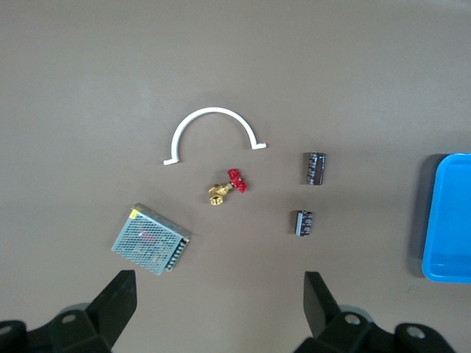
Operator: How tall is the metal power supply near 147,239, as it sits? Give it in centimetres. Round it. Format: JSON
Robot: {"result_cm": 3}
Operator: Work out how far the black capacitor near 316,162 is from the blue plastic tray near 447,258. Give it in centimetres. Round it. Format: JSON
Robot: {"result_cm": 36}
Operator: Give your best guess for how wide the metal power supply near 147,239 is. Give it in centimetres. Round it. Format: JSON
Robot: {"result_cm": 13}
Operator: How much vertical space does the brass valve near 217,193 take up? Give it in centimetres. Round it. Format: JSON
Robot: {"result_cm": 5}
